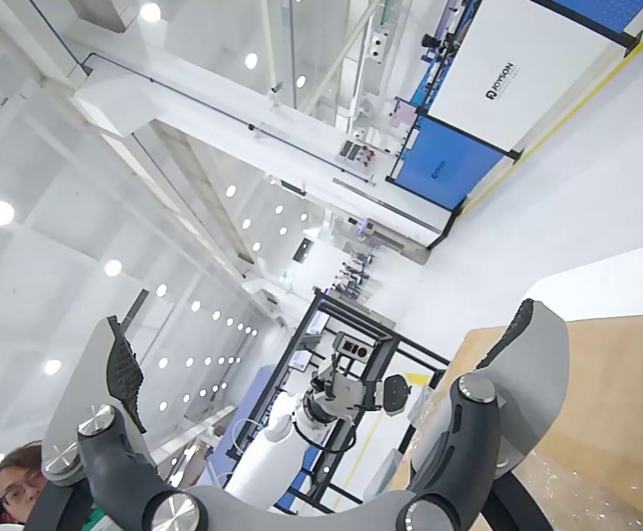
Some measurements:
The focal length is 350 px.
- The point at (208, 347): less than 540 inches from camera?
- Yes
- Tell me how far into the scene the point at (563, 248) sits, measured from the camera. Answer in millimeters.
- It's roughly 1904 millimeters from the lens.
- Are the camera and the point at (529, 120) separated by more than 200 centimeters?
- Yes
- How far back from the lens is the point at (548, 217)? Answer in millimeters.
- I'd say 2269 millimeters.
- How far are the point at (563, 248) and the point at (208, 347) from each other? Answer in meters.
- 5.801 meters
